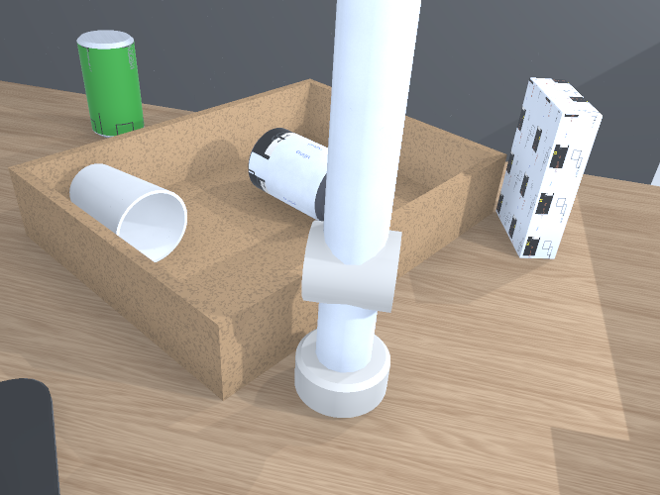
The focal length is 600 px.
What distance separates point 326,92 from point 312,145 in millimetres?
177

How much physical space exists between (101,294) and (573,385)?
0.404m

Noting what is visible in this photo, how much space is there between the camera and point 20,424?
40.9cm

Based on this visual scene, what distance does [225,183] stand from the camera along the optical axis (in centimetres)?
71.2

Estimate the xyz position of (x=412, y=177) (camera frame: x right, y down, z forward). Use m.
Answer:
(0.103, -0.087, 0.748)

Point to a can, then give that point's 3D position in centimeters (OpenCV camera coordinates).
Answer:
(111, 81), at (-26.9, -20.5, 75.3)

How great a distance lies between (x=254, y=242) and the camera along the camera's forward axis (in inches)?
24.24

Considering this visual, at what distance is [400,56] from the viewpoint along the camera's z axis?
11.85 inches

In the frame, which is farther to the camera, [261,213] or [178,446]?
[261,213]

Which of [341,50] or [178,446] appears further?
[178,446]

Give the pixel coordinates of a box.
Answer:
(546, 165)

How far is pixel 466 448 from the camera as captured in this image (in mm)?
424

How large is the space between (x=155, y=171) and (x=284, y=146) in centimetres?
15.2

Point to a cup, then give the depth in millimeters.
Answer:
(144, 221), 607 millimeters

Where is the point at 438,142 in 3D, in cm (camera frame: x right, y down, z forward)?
(12.6, -12.3, 70.1)

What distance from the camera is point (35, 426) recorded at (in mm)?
408

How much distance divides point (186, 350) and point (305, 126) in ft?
1.501

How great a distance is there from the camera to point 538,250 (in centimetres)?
62.1

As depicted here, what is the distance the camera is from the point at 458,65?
105.0cm
